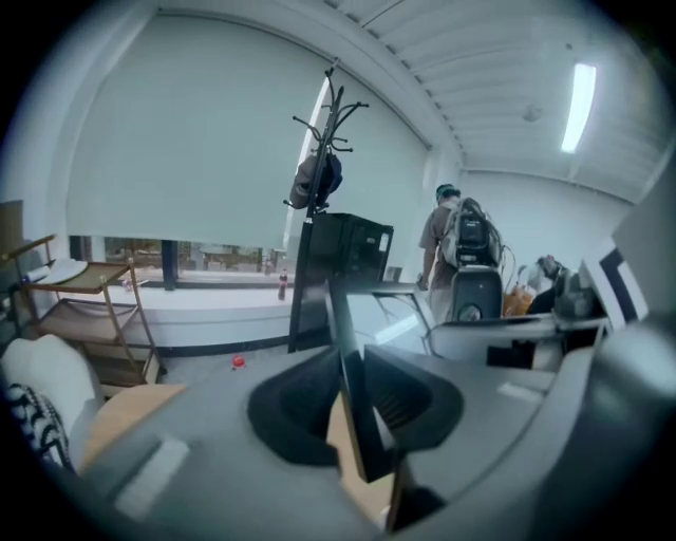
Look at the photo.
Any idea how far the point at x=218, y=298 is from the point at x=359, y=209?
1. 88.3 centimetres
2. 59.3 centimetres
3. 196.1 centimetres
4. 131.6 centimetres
4
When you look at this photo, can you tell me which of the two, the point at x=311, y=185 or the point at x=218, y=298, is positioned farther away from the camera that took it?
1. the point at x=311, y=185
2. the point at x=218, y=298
2
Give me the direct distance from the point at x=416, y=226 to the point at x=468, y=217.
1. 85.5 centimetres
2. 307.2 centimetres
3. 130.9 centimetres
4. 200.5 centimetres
3
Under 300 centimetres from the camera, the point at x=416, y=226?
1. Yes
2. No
1
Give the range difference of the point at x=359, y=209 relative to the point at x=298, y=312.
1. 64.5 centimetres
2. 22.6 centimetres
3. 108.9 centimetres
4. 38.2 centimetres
1
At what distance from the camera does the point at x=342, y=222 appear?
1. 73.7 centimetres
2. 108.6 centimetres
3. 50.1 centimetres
1
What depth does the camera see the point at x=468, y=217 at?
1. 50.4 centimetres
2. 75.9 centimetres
2
